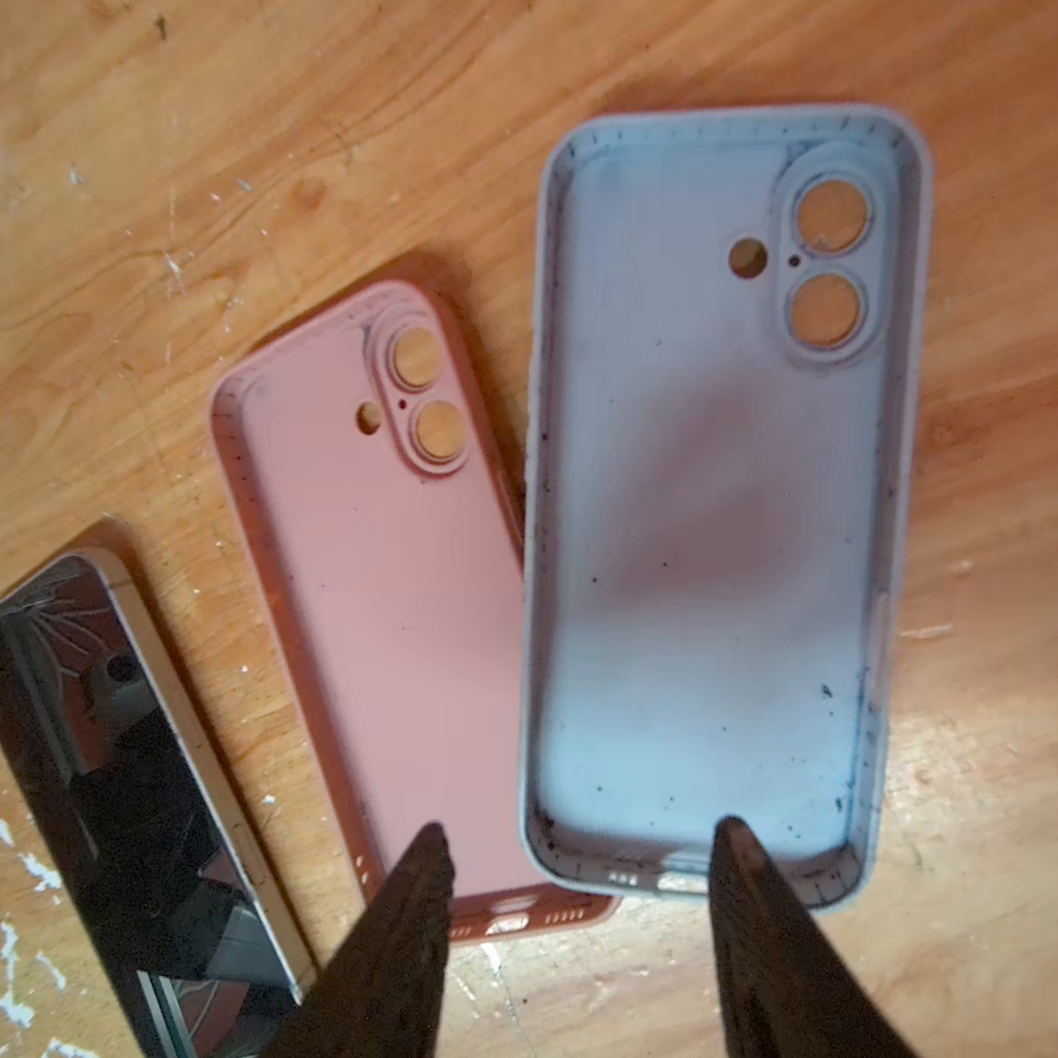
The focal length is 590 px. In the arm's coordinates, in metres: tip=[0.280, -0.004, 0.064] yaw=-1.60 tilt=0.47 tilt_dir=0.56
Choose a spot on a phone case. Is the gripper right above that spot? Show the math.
Phone case: at (718, 450)
Going straight down, the gripper lands at: (627, 734)
Gap right in the image ≈ 0.019 m
Gap up in the image ≈ 0.060 m
Image right, in the arm's axes = (cos(yaw), sin(yaw)) = (cos(-1.60), sin(-1.60)) = (-0.029, -1.000)
Image up, in the arm's axes = (-sin(yaw), cos(yaw)) = (1.000, -0.029)
Move = gap right * image right + gap up * image up = 0.019 * (-0.029, -1.000) + 0.060 * (1.000, -0.029) = (0.059, -0.021) m
New position = tip + move = (0.280, -0.004) + (0.059, -0.021) = (0.339, -0.025) m
Length of the move = sqrt(0.059^2 + (-0.021)^2) = 0.063 m
Lined up (within 0.02 m)? 0.063 >= 0.02, so no
